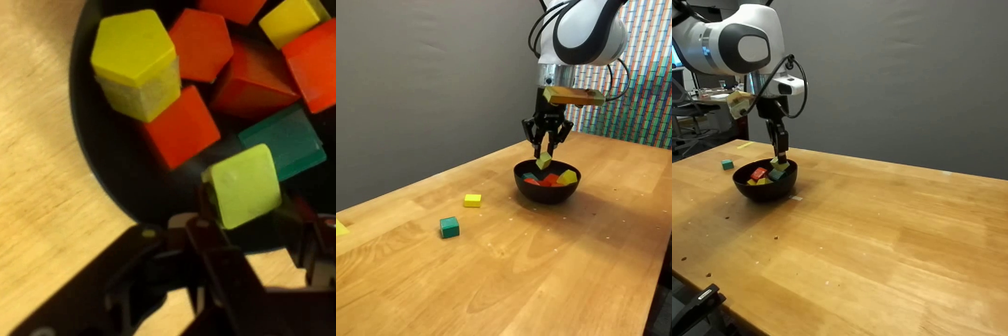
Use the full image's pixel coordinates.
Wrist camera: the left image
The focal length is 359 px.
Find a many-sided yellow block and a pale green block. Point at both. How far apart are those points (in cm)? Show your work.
Many-sided yellow block: pixel (133, 46), depth ~ 16.2 cm
Pale green block: pixel (246, 186), depth ~ 15.5 cm
Difference in the image plane ~ 8.0 cm
Depth difference = 16.2 - 15.5 = 0.7 cm
Straight-line distance = sqrt(difference in the image plane**2 + depth difference**2) = sqrt(8.0**2 + 0.7**2) = 8.0 cm
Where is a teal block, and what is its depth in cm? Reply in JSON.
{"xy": [285, 137], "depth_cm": 20.7}
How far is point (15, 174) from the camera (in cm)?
24.3
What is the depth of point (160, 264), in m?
0.115
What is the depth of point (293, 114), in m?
0.204
